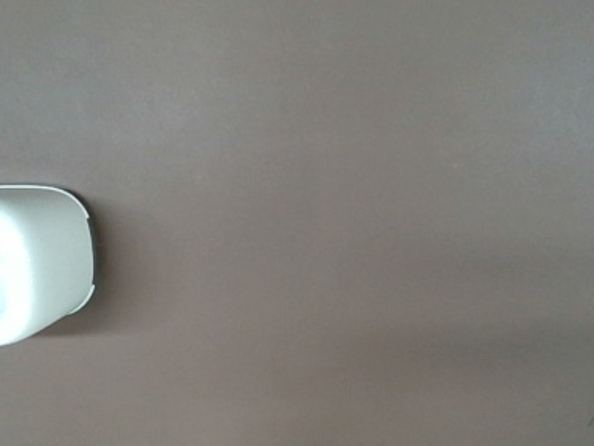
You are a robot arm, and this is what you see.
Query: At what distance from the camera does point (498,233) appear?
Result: 64.1 cm.
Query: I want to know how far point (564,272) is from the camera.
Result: About 64.5 cm from the camera.
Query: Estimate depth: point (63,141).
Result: I'd say 63.0 cm.
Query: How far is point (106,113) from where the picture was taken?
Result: 62.7 cm.
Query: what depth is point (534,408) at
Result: 65.8 cm from the camera.
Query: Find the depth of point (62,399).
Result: Approximately 65.3 cm.
